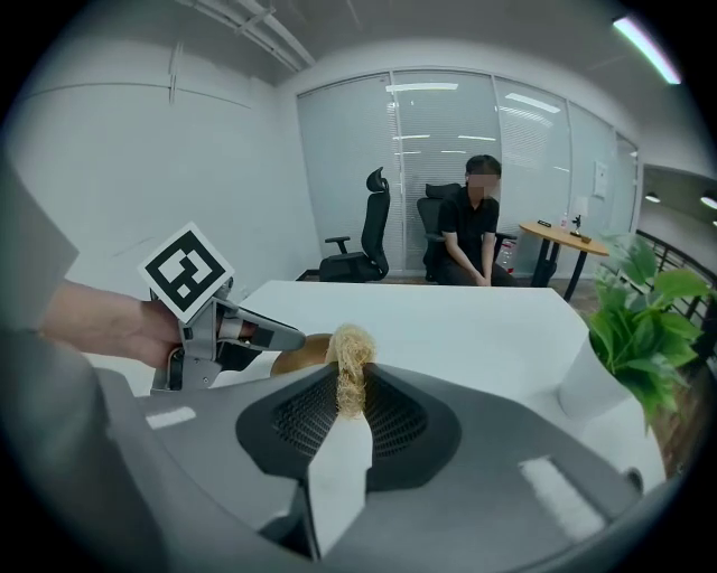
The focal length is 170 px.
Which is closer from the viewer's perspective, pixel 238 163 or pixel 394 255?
pixel 238 163

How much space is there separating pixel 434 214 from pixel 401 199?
586 mm

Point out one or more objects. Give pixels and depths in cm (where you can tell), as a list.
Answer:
- bowl (300, 353)
- scrubber (351, 367): 9.6 cm

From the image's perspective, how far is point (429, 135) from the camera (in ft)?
4.238

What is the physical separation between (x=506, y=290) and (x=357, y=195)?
1.793 m

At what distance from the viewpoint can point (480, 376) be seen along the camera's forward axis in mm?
189

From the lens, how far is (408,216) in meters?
1.757

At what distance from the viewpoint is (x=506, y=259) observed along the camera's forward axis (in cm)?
153.1

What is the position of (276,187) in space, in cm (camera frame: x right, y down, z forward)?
(-84.3, -99.4, 155.8)

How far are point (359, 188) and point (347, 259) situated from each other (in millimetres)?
1099

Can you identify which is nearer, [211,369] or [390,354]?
[211,369]

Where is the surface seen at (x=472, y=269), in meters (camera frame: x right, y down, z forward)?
(0.704, -0.075, 0.910)

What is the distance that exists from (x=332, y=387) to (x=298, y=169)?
2303 millimetres

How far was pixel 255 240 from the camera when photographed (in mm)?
1436

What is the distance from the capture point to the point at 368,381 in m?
0.094

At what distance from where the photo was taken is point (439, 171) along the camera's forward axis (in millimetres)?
1441

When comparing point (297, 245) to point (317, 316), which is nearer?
point (317, 316)

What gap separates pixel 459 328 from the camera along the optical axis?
0.907ft
